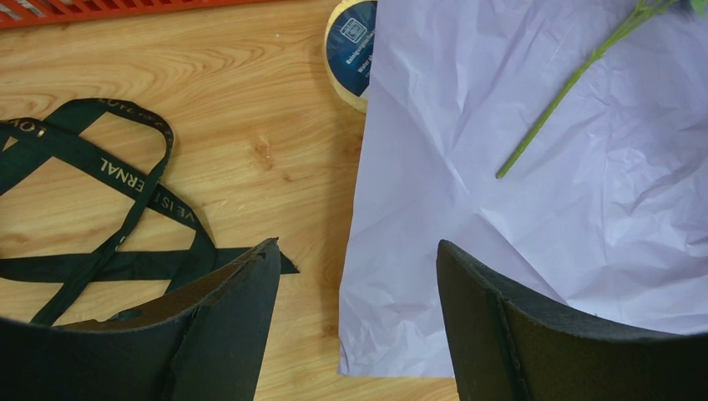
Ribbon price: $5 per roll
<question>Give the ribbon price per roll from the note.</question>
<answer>$5 per roll</answer>
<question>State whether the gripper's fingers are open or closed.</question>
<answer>Open</answer>
<question>I need to know: is the black ribbon @ 116,174 over 200 mm from the camera?</question>
<answer>yes</answer>
<question>what is distance between the tape roll @ 351,50 and the black ribbon @ 116,174
Measure in millimeters. Number only.</question>
<answer>228</answer>
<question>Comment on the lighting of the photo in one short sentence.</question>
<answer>The scene is evenly lit, with only soft shadows.</answer>
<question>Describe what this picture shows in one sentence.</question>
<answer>A gripper with two dark fingers is above a wooden surface holding a loose dark printed ribbon, a pale lilac sheet with a green stem over it, a round item with a dark blue label, and the edge of a red-orange plastic item.</answer>
